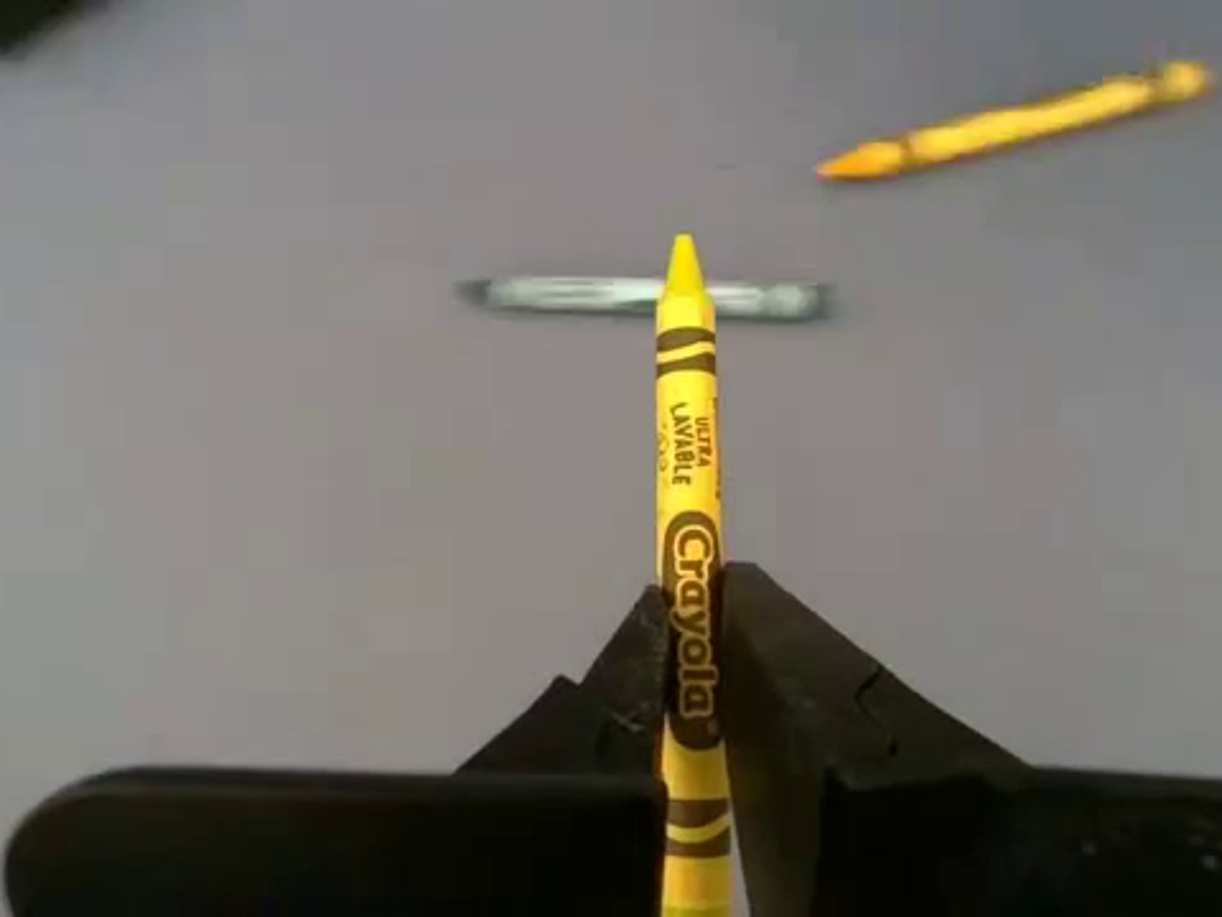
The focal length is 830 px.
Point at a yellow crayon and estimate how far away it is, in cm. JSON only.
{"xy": [1129, 92], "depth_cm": 20.2}
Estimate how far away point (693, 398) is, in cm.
11.1
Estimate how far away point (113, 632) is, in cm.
20.9
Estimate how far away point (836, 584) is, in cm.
18.2
